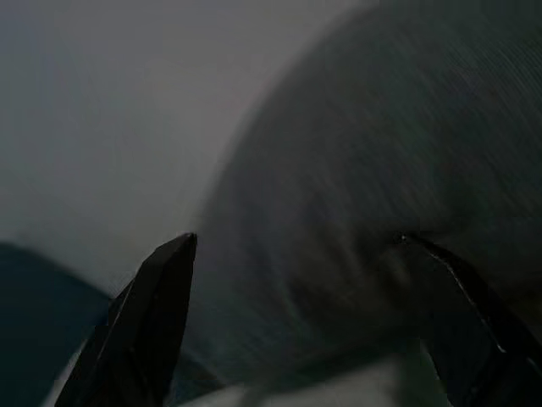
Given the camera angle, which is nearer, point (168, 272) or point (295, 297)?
point (168, 272)

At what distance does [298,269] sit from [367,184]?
0.04 m

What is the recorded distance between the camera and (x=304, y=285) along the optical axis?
13.6 centimetres

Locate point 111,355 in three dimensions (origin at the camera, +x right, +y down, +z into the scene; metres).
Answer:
(-0.030, 0.030, 0.065)

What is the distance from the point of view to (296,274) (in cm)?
13.5

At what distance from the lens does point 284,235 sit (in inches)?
5.25

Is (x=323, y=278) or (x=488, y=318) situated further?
(x=323, y=278)

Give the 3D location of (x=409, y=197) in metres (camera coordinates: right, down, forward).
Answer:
(0.042, -0.001, 0.104)

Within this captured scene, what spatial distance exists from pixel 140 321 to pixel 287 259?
0.07 metres

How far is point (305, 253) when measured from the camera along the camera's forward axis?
0.424 ft

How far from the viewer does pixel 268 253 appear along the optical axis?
142 millimetres

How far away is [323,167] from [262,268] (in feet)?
0.17

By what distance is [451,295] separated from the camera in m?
0.08

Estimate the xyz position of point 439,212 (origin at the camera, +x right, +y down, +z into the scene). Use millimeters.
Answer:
(50, 4, 101)

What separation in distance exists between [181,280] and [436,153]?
0.08m

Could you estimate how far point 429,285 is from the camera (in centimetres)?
9.5

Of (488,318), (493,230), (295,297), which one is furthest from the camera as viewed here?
(295,297)

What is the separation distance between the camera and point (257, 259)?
5.75 inches

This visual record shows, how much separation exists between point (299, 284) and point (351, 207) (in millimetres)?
42

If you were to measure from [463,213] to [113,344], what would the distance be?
97 millimetres

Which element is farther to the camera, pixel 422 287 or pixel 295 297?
pixel 295 297

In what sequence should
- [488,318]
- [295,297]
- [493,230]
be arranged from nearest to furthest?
1. [488,318]
2. [493,230]
3. [295,297]

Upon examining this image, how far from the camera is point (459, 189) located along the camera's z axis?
99 mm
